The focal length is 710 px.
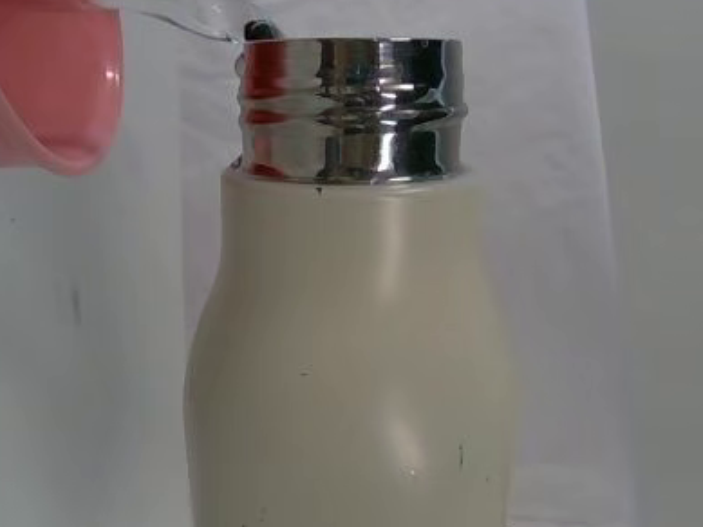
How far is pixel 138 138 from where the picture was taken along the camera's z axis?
1.356 feet

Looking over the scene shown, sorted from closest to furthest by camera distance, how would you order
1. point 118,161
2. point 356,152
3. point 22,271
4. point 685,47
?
point 356,152 → point 22,271 → point 118,161 → point 685,47

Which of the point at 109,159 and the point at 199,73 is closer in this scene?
the point at 109,159

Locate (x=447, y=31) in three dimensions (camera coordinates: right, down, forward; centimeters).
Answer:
(7.3, -17.9, 57.3)

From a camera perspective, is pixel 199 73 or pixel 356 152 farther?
pixel 199 73

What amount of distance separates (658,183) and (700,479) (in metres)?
0.317

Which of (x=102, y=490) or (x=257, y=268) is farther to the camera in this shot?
(x=102, y=490)

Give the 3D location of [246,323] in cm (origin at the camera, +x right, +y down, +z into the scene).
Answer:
(-1.8, 1.1, 12.2)

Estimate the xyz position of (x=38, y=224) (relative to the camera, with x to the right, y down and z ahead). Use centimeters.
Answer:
(-12.6, -1.6, 28.4)

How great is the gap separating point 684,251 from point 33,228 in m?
0.695

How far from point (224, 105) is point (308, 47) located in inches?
18.64

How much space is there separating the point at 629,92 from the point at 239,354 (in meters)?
0.795

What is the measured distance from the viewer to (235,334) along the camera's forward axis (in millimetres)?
123

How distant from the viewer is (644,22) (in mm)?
834

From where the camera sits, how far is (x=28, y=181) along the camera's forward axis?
0.278m

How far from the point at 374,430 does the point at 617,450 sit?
434 millimetres

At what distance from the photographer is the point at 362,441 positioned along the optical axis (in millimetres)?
118

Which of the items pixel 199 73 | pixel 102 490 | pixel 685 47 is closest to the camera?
pixel 102 490

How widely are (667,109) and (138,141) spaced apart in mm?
626

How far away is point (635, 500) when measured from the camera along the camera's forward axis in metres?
0.493

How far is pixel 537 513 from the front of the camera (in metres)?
0.490

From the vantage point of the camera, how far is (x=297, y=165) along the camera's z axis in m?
0.119

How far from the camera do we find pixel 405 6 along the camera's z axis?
22.85 inches
